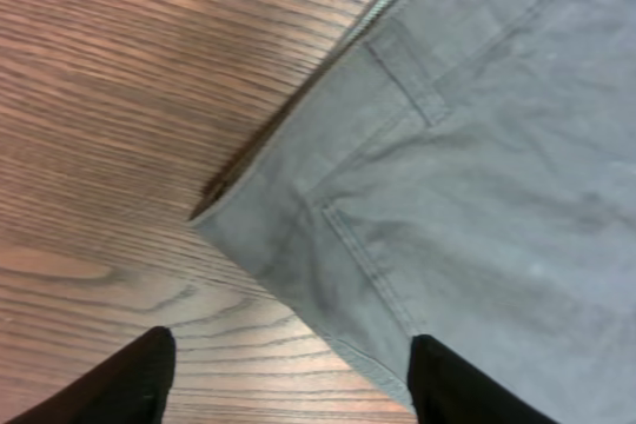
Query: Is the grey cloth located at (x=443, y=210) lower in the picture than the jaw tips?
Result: No.
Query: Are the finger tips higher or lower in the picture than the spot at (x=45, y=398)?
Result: The finger tips are higher in the picture.
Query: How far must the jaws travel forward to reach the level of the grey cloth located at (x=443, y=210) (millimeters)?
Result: The grey cloth located at (x=443, y=210): 105 millimeters.
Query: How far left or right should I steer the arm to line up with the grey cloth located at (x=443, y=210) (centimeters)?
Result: Just about 7.7 centimeters right.
